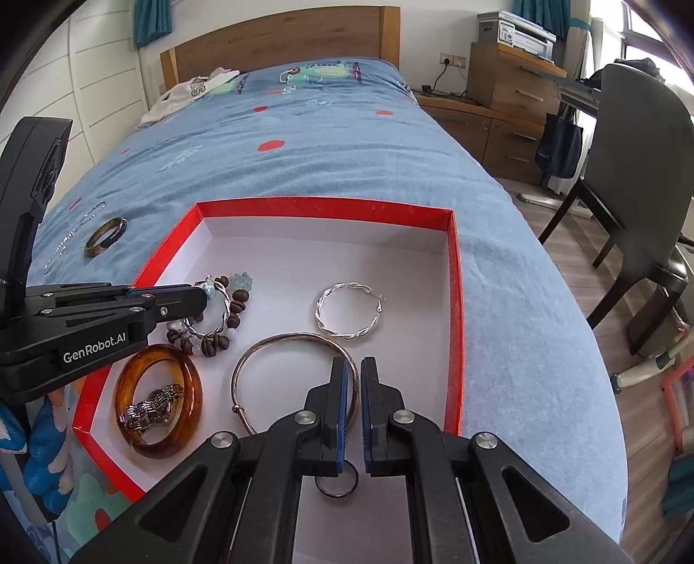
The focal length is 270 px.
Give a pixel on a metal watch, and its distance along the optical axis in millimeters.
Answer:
[152, 408], 117 millimeters

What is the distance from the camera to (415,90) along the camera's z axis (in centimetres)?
119.7

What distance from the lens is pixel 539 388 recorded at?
12.3 cm

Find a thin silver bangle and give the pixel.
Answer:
(281, 338)

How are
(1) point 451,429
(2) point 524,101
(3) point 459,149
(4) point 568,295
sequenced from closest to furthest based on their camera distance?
(1) point 451,429
(4) point 568,295
(3) point 459,149
(2) point 524,101

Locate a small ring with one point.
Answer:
(336,482)

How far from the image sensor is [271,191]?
25.1 cm

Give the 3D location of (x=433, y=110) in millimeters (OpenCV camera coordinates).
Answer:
(418, -960, 1100)

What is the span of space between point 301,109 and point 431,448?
2.286 ft

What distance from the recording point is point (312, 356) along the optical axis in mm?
144

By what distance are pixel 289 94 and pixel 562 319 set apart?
97.8 cm

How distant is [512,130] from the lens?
1.10m

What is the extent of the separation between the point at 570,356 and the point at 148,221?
43.2 centimetres

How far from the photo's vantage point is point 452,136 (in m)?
1.20

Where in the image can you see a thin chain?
(71, 235)

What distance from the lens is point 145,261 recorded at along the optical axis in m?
0.19

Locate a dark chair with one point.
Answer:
(629, 174)

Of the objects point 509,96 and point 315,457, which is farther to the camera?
point 509,96

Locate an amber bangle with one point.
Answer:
[130, 391]

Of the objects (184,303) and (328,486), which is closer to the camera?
(328,486)

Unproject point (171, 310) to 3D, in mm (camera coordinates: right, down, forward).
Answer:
(-104, 8, 128)

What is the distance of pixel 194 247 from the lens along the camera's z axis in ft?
0.64

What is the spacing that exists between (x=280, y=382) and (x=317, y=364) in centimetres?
2.3
